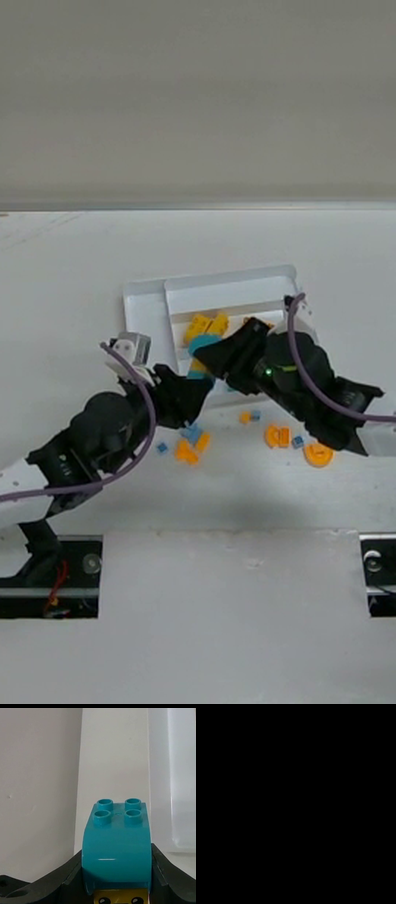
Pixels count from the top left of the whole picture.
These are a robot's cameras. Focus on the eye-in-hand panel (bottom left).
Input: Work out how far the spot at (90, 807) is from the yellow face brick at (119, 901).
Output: 47.3 centimeters.
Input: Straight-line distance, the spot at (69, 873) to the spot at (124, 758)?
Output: 39.8 centimeters.
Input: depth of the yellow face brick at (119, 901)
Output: 11.9 centimeters.
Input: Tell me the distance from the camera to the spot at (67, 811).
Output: 74.5 centimeters.
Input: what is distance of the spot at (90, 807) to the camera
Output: 58.9 centimeters.
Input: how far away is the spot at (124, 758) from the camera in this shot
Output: 46.8 centimeters.
